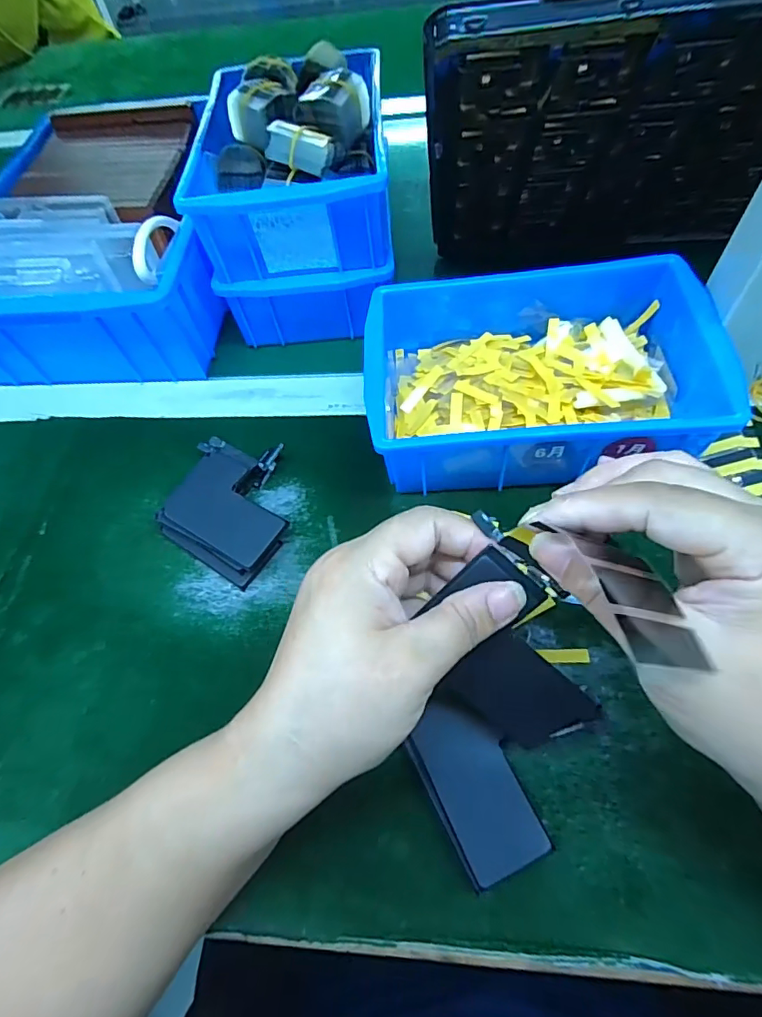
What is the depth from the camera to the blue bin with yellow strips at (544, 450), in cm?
32.0
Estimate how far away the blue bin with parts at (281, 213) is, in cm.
36.4
